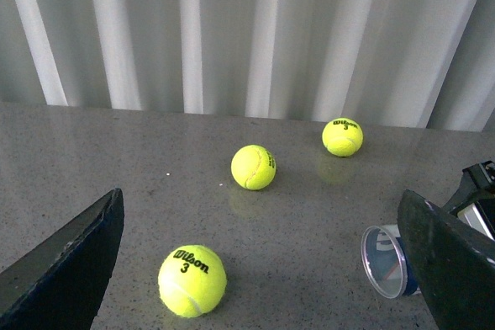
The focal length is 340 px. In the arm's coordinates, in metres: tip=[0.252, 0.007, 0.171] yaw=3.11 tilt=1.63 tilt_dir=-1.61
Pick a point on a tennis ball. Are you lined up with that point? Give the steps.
Tennis ball: pixel (192, 279)
Where the gripper would land, going straight down: below the picture
Offset right in the picture ≈ -0.034 m
Offset up in the picture ≈ 0.136 m
Picture right, in the arm's axes = (cos(yaw), sin(yaw)) = (cos(3.11), sin(3.11)) = (-1.000, 0.032)
Picture up, in the arm's axes = (-sin(yaw), cos(yaw)) = (-0.032, -1.000)
Move = offset right * picture right + offset up * picture up = -0.034 * (-1.000, 0.032) + 0.136 * (-0.032, -1.000) = (0.030, -0.137) m
Target = tip + move = (0.252, 0.007) + (0.030, -0.137) = (0.282, -0.130) m
Length of the move = sqrt(0.030^2 + (-0.137)^2) = 0.140 m
Lined up (within 0.02 m)? 0.140 >= 0.02, so no
